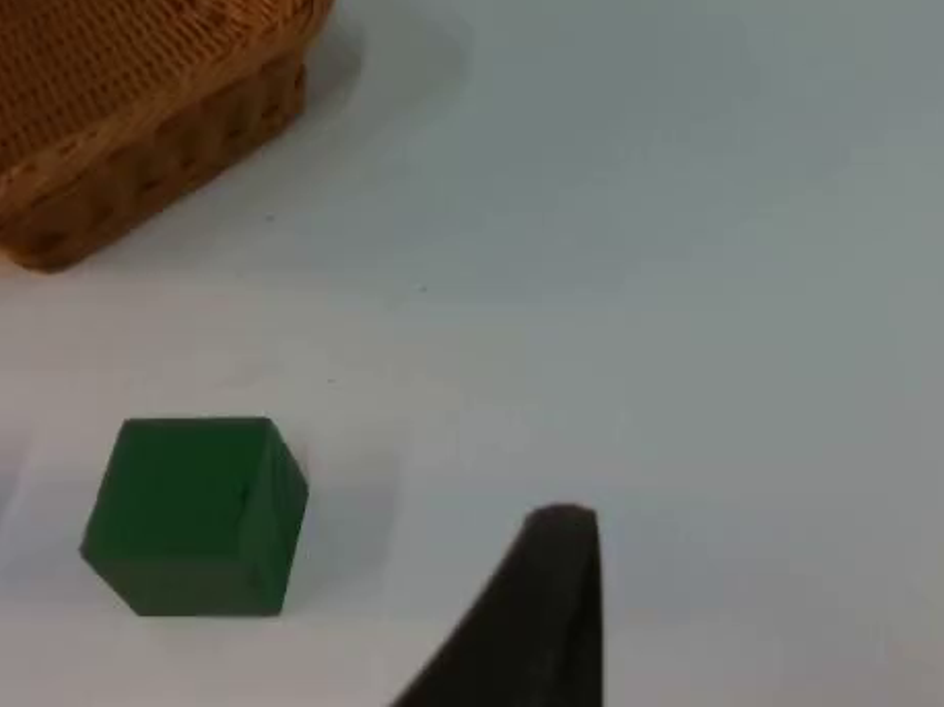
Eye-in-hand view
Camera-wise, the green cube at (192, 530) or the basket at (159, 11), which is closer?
green cube
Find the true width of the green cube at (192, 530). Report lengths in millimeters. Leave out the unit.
67
